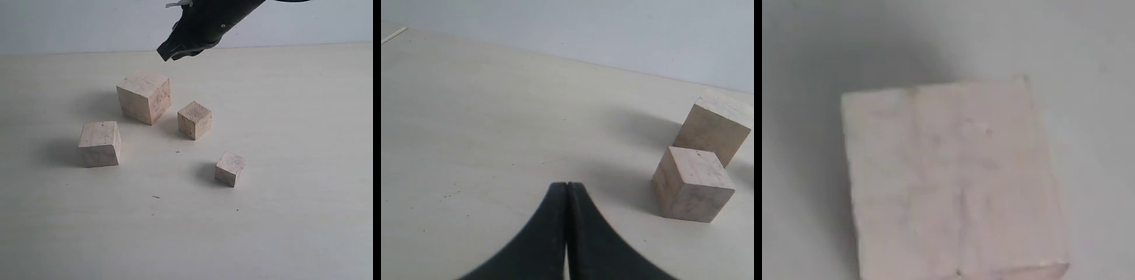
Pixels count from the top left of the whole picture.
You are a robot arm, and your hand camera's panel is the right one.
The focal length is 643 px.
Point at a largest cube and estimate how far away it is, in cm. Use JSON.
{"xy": [955, 216], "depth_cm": 23.0}
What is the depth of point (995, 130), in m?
0.242
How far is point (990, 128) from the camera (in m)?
0.242
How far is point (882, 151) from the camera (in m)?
0.241
